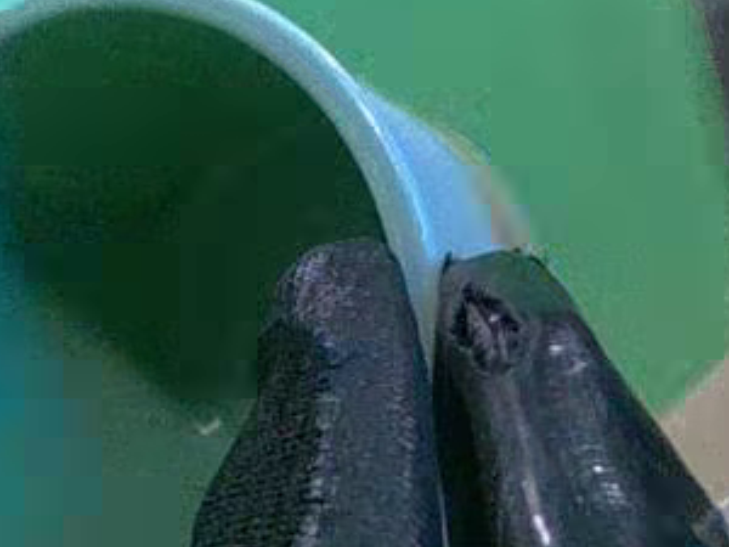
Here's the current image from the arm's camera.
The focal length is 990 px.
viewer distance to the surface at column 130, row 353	16 cm
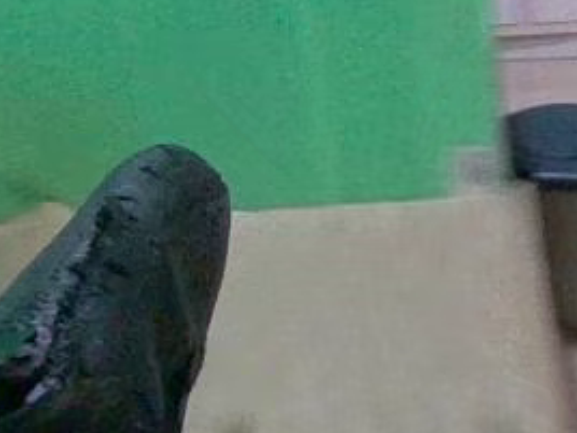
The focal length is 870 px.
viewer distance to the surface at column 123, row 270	8 cm
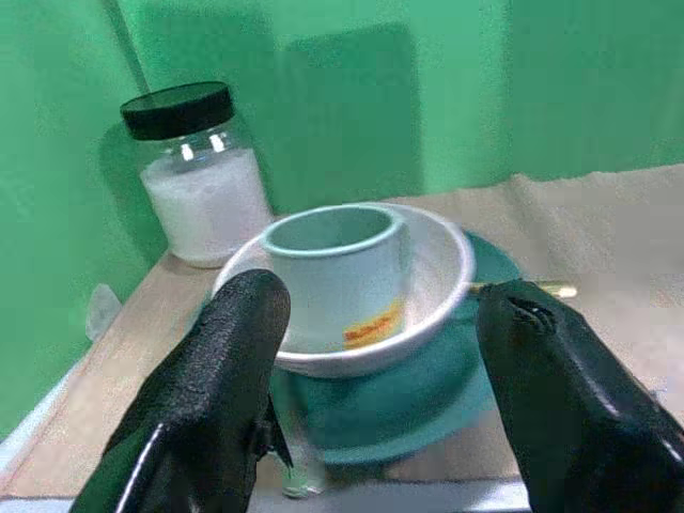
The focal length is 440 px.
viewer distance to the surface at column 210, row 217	39 cm
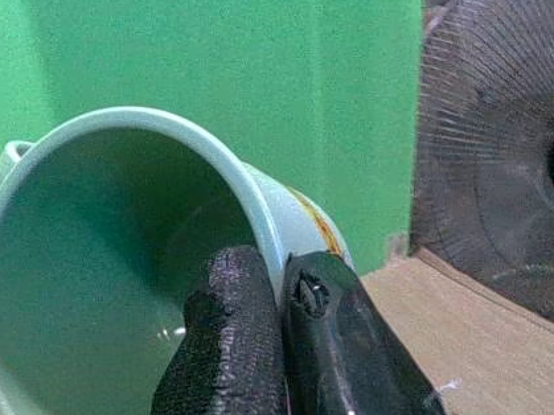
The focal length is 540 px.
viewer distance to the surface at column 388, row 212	43 cm
